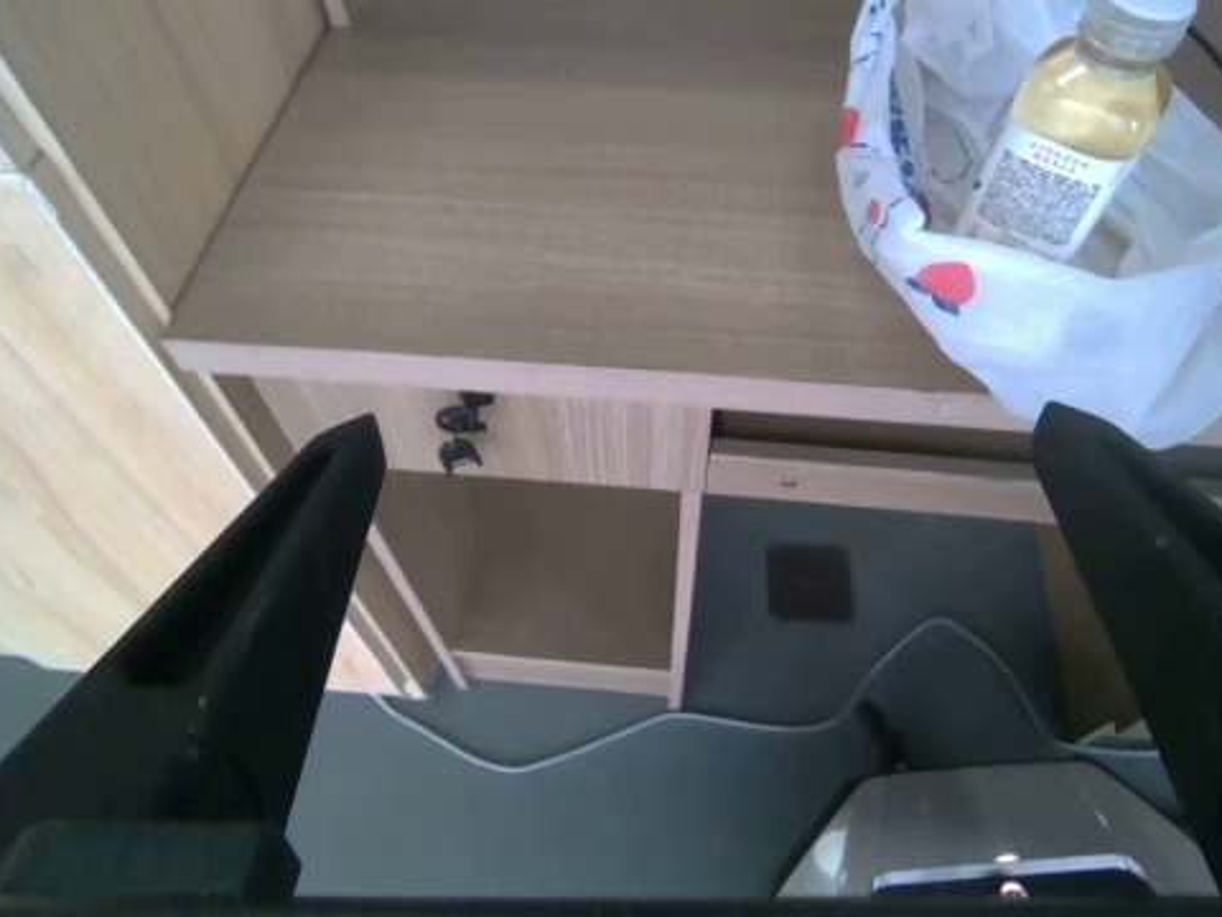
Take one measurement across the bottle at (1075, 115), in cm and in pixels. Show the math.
Actual span ~ 6.1 cm
Endpoints: (1021, 86), (1142, 152)
Span in the image = sqrt((1142 - 1021)**2 + (152 - 86)**2) = 138 px
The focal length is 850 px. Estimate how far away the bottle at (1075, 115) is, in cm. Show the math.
Depth = focal length * actual span / span in the image = 850 * 6.1 / 138 = 37.6 cm
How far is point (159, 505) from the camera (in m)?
0.666
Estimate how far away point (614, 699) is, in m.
1.105
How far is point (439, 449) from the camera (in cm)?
56.8
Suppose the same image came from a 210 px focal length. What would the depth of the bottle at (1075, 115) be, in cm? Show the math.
Depth = focal length * actual span / span in the image = 210 * 6.1 / 138 = 9.3 cm
